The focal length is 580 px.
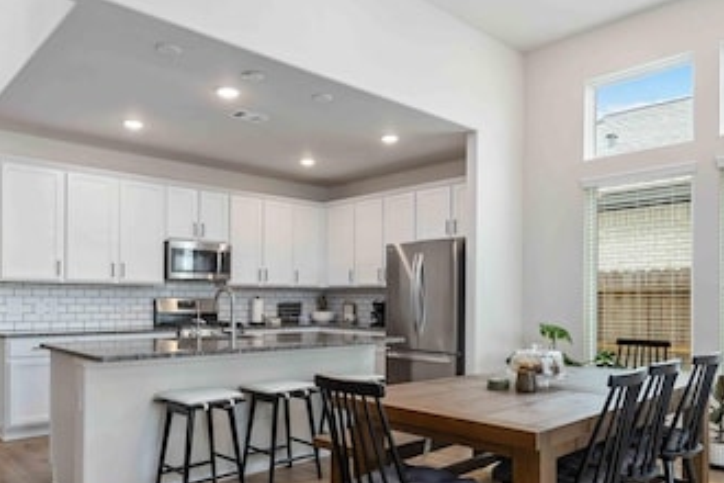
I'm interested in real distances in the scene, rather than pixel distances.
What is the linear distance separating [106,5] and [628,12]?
422 centimetres

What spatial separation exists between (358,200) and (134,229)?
101 inches

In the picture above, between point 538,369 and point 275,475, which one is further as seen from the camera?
point 275,475

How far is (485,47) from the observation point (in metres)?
5.45

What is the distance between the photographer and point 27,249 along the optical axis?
5.18 metres

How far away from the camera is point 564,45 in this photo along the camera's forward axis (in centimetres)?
567

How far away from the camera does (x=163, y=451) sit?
3.33m

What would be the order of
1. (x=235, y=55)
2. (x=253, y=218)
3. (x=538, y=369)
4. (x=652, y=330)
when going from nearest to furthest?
(x=538, y=369) → (x=235, y=55) → (x=652, y=330) → (x=253, y=218)

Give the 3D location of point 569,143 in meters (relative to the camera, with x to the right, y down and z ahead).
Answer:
(1.91, -0.86, 5.55)

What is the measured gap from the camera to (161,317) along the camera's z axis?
20.4 feet

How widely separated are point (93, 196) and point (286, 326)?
8.89 feet

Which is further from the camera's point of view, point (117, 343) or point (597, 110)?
point (597, 110)

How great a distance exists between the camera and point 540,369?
299 cm

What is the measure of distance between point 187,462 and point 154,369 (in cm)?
67

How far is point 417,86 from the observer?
4651mm

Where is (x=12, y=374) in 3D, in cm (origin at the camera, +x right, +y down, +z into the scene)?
(-301, 116, 475)

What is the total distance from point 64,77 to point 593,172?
4.38m

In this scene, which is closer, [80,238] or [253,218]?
[80,238]

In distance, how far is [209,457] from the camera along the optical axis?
12.2 ft

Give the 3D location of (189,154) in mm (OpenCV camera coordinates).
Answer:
(-1890, -900, 6363)

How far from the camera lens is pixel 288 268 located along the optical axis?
705 centimetres

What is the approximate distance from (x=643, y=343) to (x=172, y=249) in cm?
449

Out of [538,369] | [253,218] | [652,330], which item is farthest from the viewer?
[253,218]
